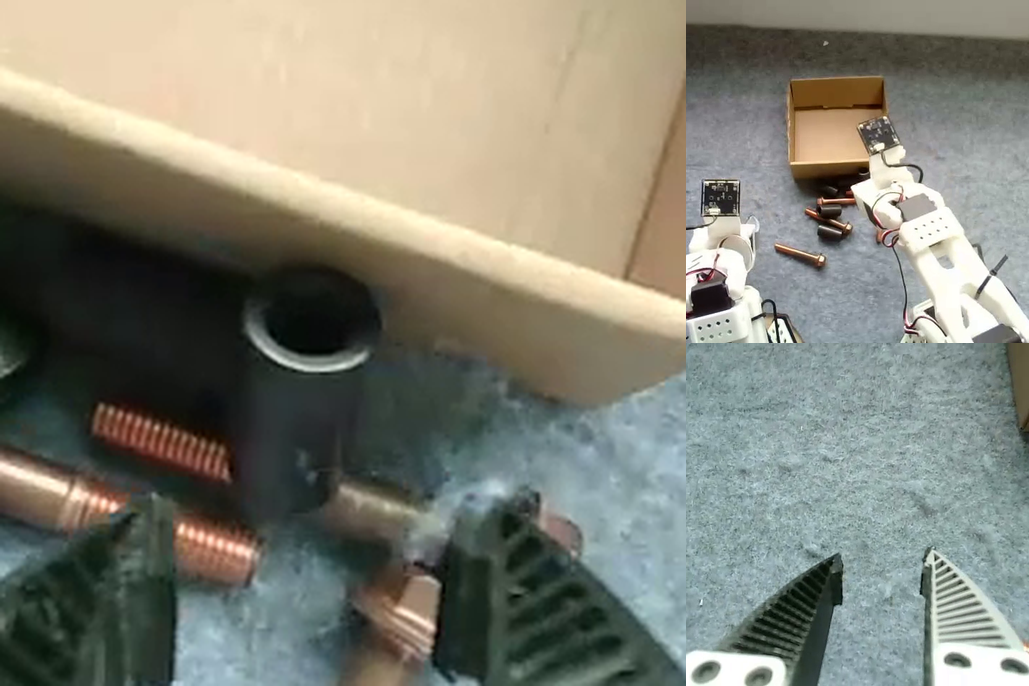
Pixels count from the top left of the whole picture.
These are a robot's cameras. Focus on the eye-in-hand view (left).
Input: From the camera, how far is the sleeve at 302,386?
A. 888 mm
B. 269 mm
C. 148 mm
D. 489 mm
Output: C
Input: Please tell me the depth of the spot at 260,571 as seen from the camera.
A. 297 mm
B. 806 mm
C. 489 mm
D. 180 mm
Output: D
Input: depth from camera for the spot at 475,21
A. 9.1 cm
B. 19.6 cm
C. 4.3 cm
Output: B
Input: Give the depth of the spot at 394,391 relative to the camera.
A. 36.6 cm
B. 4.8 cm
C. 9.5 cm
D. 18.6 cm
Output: D
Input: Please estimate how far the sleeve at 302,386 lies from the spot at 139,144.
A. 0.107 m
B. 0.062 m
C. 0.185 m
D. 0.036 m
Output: D
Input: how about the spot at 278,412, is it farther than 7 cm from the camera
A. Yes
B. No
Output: A
